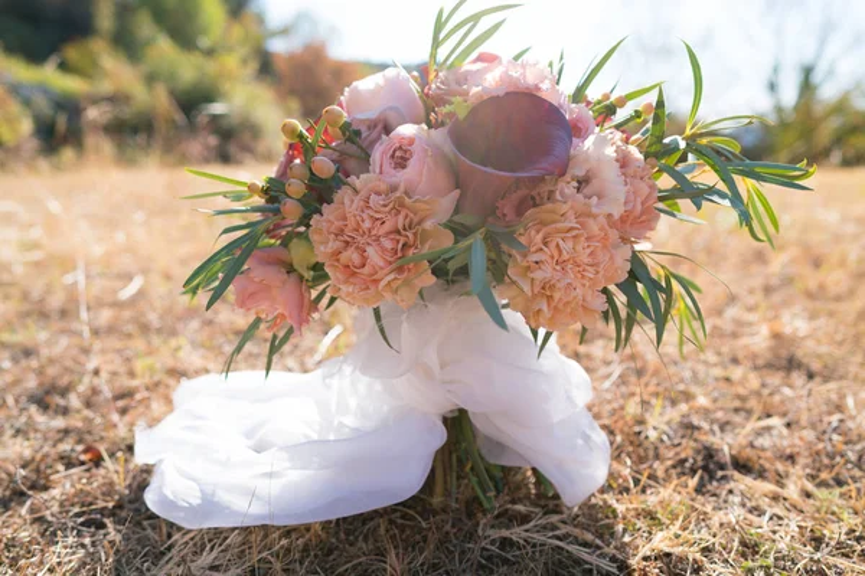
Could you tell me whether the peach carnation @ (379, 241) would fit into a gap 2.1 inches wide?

no

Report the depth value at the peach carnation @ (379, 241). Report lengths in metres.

0.447 metres

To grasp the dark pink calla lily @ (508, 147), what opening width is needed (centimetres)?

6.4 centimetres

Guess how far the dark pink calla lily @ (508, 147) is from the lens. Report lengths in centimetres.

45.2 centimetres

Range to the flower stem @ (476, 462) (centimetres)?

55.1 centimetres

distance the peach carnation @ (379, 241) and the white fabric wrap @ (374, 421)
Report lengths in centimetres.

15.8 centimetres

